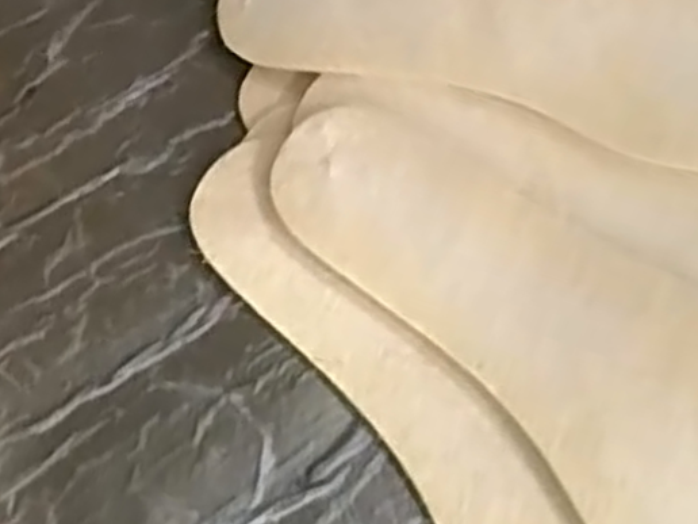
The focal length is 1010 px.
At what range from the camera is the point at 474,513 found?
377 mm

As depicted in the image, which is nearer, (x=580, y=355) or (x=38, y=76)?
(x=580, y=355)

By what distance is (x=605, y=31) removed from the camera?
1.289 ft

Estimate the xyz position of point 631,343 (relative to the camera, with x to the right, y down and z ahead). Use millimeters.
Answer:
(100, 28, 382)

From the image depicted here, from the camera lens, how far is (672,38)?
1.269 feet

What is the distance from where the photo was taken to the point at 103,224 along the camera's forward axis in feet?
1.330

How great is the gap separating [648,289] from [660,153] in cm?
5.1

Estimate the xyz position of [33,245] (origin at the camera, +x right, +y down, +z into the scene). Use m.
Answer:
(-0.128, -0.006, 0.398)

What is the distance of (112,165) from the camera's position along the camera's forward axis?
1.376 feet

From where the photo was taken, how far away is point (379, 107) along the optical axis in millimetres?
415

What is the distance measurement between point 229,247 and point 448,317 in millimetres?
89

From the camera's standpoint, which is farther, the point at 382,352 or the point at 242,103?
the point at 242,103

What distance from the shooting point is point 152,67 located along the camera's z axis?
446 millimetres

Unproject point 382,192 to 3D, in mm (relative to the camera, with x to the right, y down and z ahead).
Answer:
(13, -28, 404)

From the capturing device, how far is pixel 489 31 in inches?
15.94

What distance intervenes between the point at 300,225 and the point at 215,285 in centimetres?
4.2

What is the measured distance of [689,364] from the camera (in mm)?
376

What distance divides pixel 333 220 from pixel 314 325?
0.137ft

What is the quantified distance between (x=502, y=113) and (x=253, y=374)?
14.2cm

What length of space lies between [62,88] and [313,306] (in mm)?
150
